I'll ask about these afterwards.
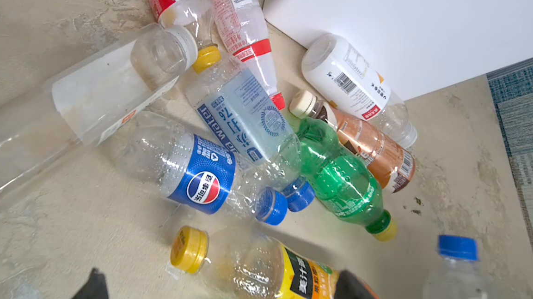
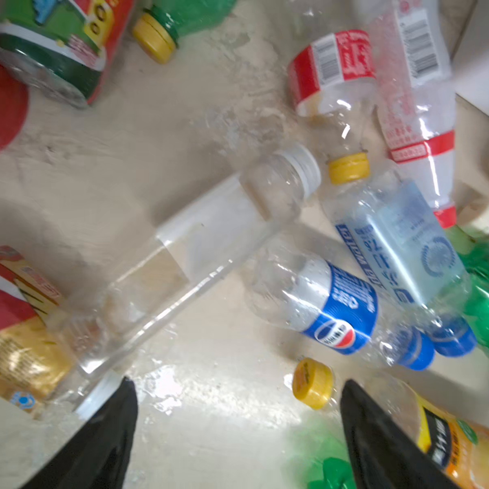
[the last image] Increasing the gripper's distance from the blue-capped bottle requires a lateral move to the left.
